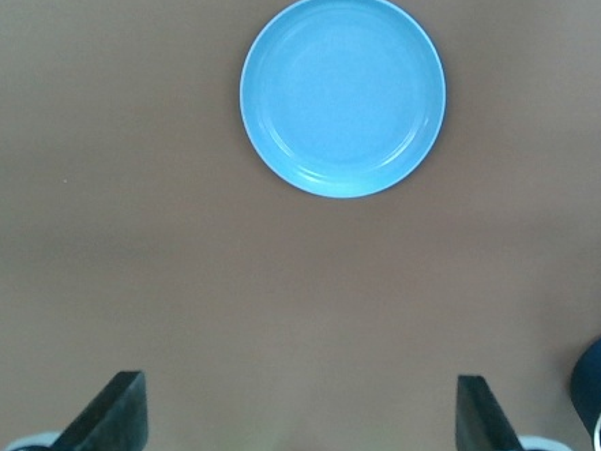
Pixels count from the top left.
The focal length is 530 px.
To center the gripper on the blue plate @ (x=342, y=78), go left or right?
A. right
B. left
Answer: A
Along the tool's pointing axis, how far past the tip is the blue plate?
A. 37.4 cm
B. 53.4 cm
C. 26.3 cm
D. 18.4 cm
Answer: A
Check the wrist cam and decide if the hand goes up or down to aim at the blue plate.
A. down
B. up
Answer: B
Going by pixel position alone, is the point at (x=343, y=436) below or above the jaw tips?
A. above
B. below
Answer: B
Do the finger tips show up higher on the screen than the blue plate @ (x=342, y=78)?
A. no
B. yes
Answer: A
